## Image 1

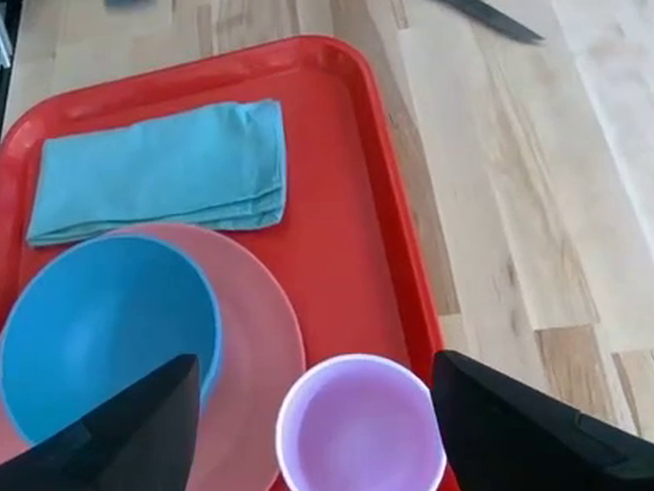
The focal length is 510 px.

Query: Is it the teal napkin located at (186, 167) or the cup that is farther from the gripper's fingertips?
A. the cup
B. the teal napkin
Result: B.
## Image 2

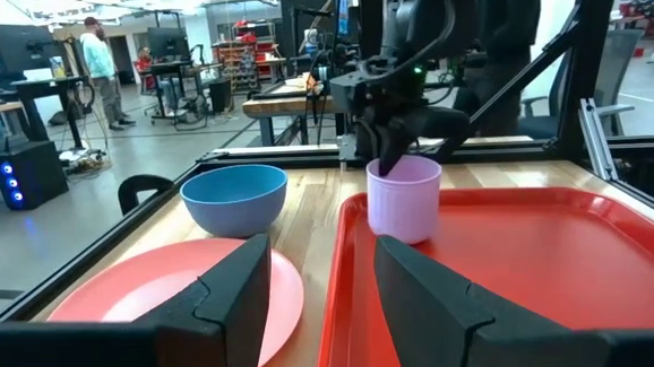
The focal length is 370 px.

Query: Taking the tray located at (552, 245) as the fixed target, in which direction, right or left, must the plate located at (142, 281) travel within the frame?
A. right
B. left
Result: A.
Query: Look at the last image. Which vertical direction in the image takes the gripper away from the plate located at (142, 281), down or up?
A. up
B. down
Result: A.
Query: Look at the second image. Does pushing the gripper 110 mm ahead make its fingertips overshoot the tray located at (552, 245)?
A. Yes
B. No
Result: B.
